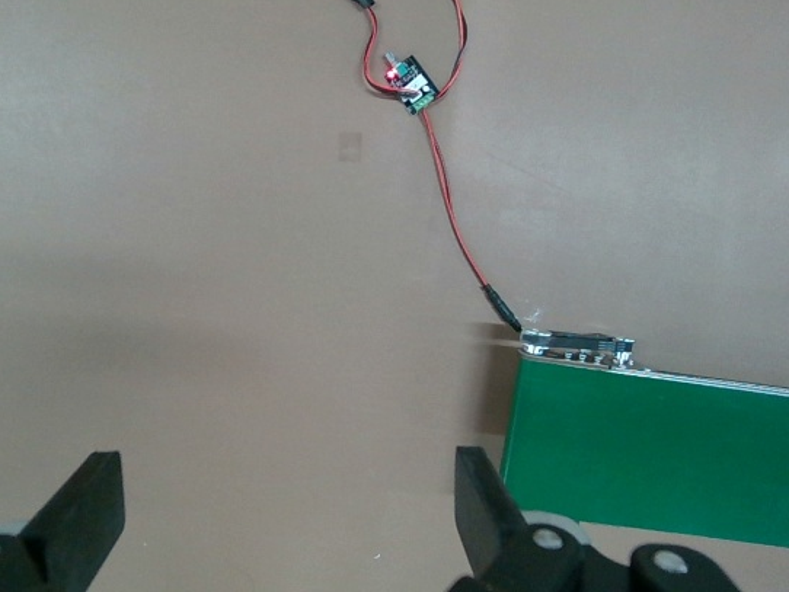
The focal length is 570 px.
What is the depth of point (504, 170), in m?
0.58
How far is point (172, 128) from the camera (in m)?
0.57
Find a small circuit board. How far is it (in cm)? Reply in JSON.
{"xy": [405, 74], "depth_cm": 56.2}
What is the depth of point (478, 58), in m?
0.57
